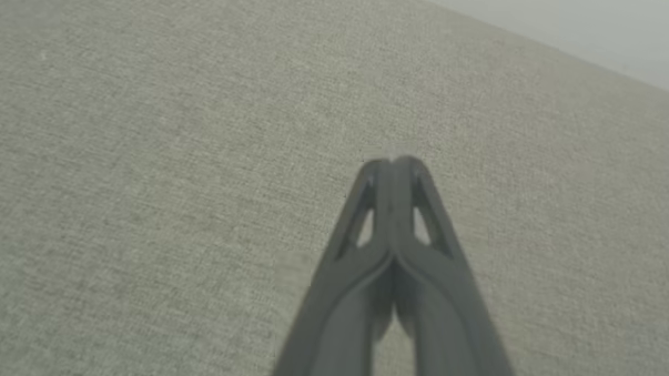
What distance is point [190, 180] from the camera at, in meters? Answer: 0.241 meters
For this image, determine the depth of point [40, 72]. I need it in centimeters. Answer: 26.6 centimeters
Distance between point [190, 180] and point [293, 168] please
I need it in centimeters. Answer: 4.5 centimeters
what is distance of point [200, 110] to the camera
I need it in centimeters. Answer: 27.2 centimeters
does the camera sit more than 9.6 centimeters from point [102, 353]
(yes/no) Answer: Yes
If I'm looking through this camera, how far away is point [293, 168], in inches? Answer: 10.2 inches
